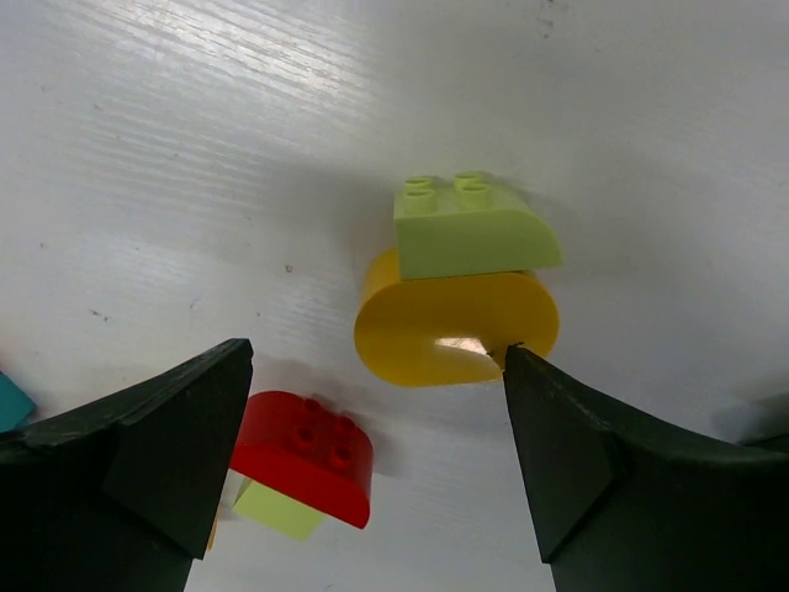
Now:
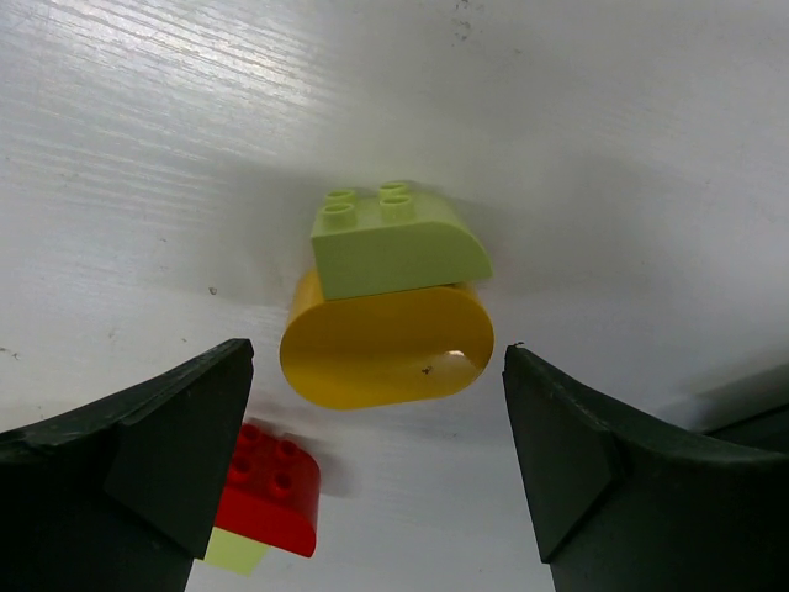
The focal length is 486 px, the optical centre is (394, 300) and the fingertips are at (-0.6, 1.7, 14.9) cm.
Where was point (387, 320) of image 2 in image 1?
[459, 302]
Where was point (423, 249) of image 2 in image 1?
[498, 235]
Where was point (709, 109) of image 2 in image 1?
out of view
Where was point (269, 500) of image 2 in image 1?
[329, 469]
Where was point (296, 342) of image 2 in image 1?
[371, 318]
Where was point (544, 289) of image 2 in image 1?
[609, 281]
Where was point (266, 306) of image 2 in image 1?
[338, 286]
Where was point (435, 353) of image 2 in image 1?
[502, 336]
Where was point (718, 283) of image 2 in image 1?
[784, 287]
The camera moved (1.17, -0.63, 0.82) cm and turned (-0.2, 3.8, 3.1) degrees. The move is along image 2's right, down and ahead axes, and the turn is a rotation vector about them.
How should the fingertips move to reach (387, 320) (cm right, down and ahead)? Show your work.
Match in image 1: (459, 302)
Lens distortion: small
Without the rotation = (459, 302) rotated by (0.2, -3.8, -3.1) degrees = (426, 298)
Shift in x = 426 − 387 = 39 px
Pixels from centre = 426 − 394 = 32 px
Depth = (focal length × move right − pixels from centre × move ahead) ÷ shift = (486 × 1.17 − 32 × 0.82) ÷ 39 = (568.62 − 26.24) ÷ 39 = 542.38 ÷ 39 = 13.9 cm
Right of the camera = (x − centre x) × depth ÷ focal length = (387 − 394) × 13.9 ÷ 486 = -0.2 cm
Down from the camera = (y − centre y) × depth ÷ focal length = (320 − 300) × 13.9 ÷ 486 = 0.6 cm
From the fingertips = (right, down, depth) − fingertips = (-0.2, 0.6, 13.9) − (-0.6, 1.7, 14.9) = (0.4, -1.1, -1.0) cm
Is that point where the fingertips would close? maybe
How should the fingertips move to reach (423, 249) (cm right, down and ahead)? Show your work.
Match in image 1: (498, 235)
Lens distortion: small
Without the rotation = (498, 235) rotated by (0.2, -3.8, -3.1) degrees = (461, 229)
Shift in x = 461 − 423 = 38 px
Pixels from centre = 461 − 394 = 67 px
Depth = (focal length × move right − pixels from centre × move ahead) ÷ shift = (486 × 1.17 − 67 × 0.82) ÷ 38 = (568.62 − 54.94) ÷ 38 = 513.68 ÷ 38 = 13.5 cm
Right of the camera = (x − centre x) × depth ÷ focal length = (423 − 394) × 13.5 ÷ 486 = 0.8 cm
Down from the camera = (y − centre y) × depth ÷ focal length = (249 − 300) × 13.5 ÷ 486 = -1.4 cm
From the fingertips = (right, down, depth) − fingertips = (0.8, -1.4, 13.5) − (-0.6, 1.7, 14.9) = (1.4, -3.1, -1.4) cm
Is that point where the fingertips would close? no
